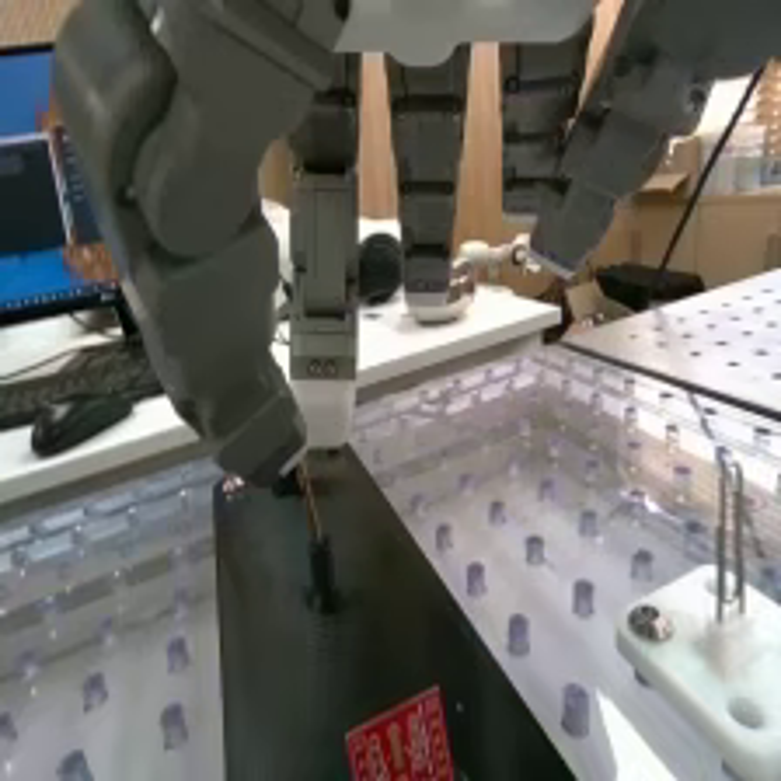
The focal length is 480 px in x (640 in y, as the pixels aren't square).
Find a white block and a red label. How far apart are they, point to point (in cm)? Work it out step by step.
White block: pixel (706, 671), depth ~ 11.1 cm
Red label: pixel (402, 740), depth ~ 9.2 cm
Offset across the image ~ 7.1 cm
Depth offset = 11.1 - 9.2 = 1.9 cm
Straight-line distance = sqrt(offset across the image**2 + depth offset**2) = sqrt(7.1**2 + 1.9**2) = 7.3 cm
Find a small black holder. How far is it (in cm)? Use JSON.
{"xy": [325, 580], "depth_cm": 14.9}
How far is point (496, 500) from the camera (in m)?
0.201
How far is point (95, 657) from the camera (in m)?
0.162
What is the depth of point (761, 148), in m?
2.301
